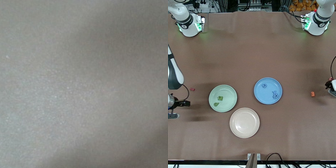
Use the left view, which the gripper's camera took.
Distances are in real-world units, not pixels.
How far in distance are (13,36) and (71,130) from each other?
0.059 m

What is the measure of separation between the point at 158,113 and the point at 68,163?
0.060 metres

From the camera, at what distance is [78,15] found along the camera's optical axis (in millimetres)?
157

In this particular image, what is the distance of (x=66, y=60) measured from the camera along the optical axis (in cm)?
16.0

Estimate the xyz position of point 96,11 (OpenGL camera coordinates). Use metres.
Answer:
(0.007, 0.038, -0.155)

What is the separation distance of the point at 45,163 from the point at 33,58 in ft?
0.197

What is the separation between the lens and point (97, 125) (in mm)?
158

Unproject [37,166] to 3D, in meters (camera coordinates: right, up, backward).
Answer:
(-0.027, -0.049, -0.166)

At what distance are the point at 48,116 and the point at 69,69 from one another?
0.029 m

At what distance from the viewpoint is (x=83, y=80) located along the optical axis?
159 mm

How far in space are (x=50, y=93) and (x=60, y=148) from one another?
32mm

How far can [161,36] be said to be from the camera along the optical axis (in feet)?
0.489

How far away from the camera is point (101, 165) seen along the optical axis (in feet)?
0.522

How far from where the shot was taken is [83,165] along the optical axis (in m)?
0.161

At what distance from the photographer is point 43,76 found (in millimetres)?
163

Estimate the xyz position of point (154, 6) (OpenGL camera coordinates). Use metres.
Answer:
(0.038, 0.041, -0.149)

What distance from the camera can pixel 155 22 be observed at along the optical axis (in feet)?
0.490
